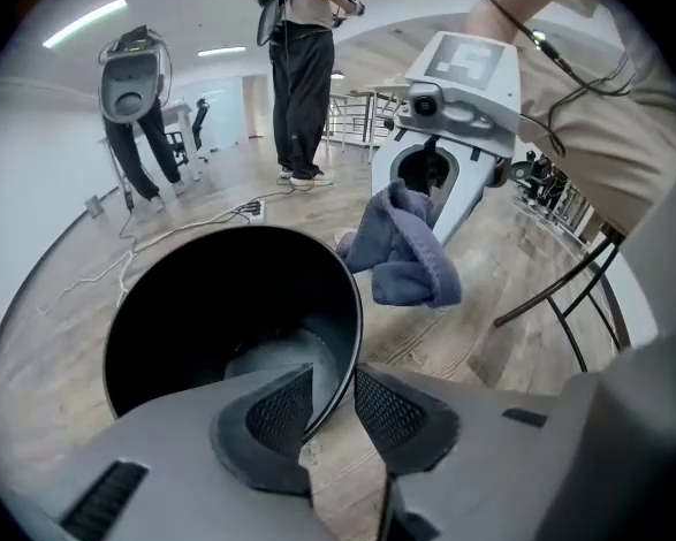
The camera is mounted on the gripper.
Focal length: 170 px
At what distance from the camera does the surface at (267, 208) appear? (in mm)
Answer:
803
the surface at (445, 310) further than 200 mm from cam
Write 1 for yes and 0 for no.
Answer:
1
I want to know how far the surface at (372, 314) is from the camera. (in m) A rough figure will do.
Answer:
0.41
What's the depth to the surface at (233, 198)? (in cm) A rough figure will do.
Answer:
91
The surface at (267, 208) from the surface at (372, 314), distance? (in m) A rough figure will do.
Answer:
0.72
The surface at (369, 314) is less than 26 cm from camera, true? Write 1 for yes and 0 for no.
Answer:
0
